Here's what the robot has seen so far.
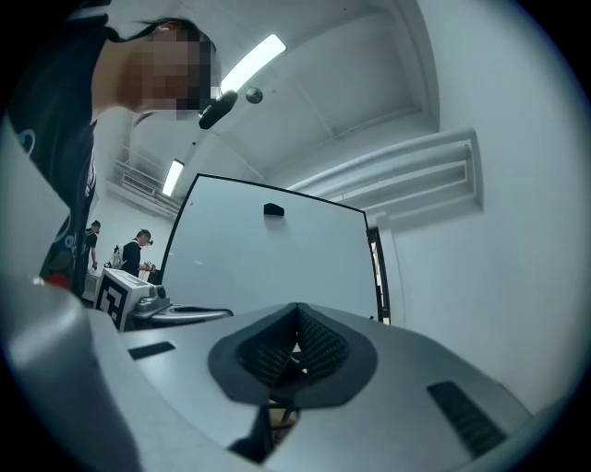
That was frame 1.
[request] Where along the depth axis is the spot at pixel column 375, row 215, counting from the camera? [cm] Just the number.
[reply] 125
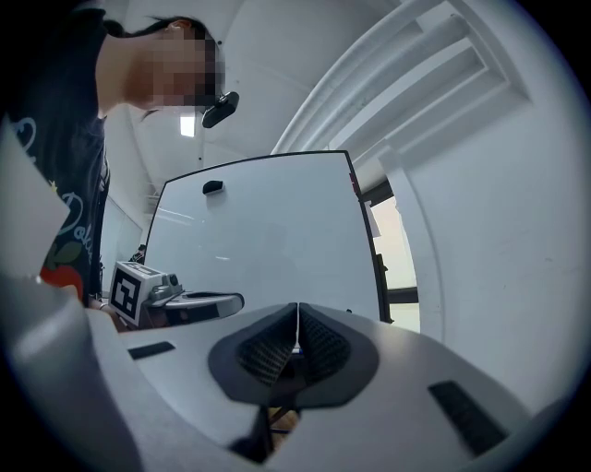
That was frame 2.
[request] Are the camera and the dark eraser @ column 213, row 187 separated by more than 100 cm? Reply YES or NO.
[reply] NO
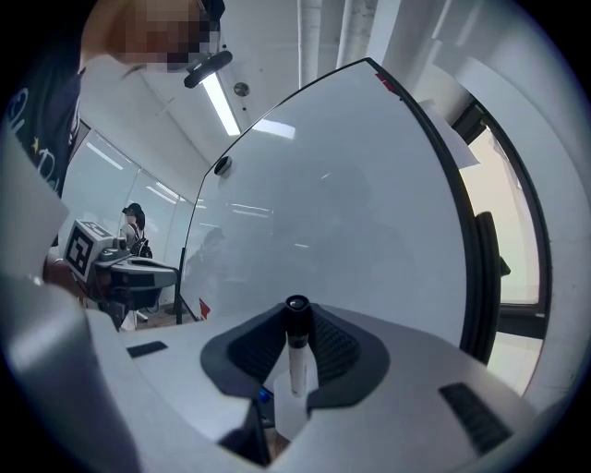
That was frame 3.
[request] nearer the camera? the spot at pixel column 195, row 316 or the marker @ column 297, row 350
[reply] marker @ column 297, row 350
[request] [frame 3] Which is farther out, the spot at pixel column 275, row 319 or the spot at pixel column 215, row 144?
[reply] spot at pixel column 215, row 144
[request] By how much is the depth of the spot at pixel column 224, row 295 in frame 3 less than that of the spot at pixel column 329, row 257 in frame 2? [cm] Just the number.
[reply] 17
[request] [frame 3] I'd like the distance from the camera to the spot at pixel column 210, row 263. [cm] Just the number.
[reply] 45
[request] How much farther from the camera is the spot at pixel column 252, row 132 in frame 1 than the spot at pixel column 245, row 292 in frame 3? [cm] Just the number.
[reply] 155
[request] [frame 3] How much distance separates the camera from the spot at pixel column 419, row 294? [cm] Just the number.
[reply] 12
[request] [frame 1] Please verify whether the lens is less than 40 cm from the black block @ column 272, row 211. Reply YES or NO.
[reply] NO
